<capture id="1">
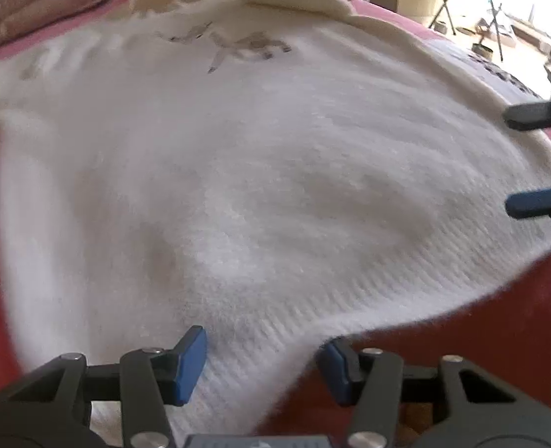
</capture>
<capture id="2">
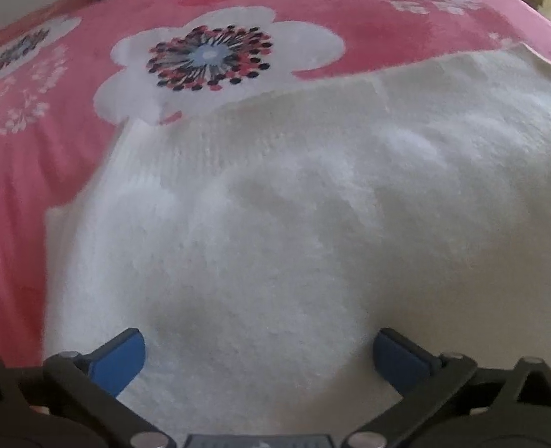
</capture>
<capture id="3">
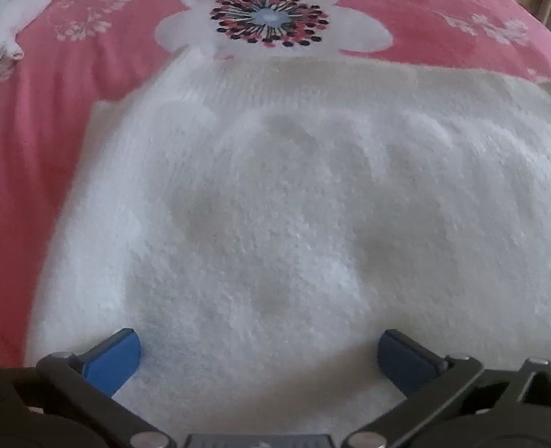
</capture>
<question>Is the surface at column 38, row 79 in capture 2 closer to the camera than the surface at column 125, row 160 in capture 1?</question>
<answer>No</answer>
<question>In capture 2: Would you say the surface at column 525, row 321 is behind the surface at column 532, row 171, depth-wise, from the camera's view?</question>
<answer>No</answer>
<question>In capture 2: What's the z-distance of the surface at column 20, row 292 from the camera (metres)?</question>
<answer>Around 0.200 m</answer>
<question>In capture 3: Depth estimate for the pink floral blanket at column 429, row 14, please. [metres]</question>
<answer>Around 0.388 m</answer>
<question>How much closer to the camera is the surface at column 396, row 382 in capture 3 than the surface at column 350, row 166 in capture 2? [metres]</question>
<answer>0.076 m</answer>
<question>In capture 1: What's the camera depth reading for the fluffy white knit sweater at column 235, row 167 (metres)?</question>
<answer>Around 0.229 m</answer>
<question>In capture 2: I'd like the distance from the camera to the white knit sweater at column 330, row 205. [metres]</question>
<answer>Around 0.179 m</answer>
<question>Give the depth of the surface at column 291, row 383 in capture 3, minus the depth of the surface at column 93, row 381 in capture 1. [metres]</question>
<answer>0.060 m</answer>
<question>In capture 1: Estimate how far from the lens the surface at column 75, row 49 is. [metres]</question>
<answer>Around 0.391 m</answer>
